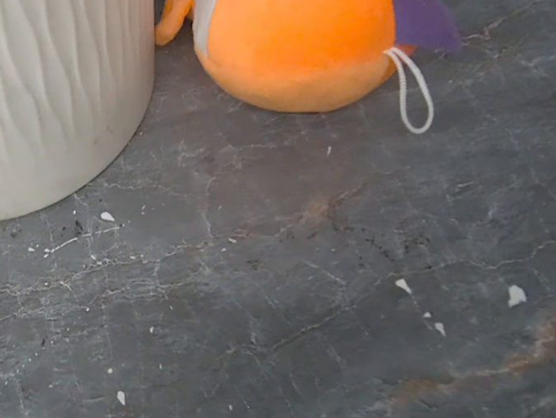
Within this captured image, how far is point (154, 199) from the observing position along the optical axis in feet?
1.094

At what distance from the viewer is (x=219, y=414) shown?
27.3cm

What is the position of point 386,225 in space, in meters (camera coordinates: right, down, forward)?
(0.051, 0.009, 0.337)

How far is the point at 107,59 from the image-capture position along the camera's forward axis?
0.280m

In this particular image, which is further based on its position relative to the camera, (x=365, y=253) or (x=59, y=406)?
(x=365, y=253)

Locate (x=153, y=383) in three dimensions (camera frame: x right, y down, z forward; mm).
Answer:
(-62, 84, 277)

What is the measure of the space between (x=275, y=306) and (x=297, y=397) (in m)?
0.046

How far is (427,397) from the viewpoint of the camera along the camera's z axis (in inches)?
11.49

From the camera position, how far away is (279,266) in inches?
12.54

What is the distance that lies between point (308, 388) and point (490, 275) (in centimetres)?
10.5

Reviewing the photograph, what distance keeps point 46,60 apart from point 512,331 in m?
0.248

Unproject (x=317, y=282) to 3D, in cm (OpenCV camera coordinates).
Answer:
(1.7, 3.7, 31.6)

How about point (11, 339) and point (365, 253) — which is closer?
point (11, 339)

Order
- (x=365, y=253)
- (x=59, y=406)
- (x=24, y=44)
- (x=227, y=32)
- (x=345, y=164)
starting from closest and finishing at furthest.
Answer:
(x=24, y=44), (x=59, y=406), (x=227, y=32), (x=365, y=253), (x=345, y=164)

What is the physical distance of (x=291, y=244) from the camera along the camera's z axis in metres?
0.326

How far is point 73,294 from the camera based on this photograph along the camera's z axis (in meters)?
0.296

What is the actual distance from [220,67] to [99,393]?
0.574 feet

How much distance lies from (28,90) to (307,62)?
13.8 cm

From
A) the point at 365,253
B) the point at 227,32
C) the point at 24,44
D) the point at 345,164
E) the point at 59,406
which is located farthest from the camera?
the point at 345,164

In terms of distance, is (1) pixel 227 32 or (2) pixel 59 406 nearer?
(2) pixel 59 406

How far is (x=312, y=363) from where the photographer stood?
11.54 inches

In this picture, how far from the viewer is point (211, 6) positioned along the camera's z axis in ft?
1.009

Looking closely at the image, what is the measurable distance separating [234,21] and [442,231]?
0.149 meters
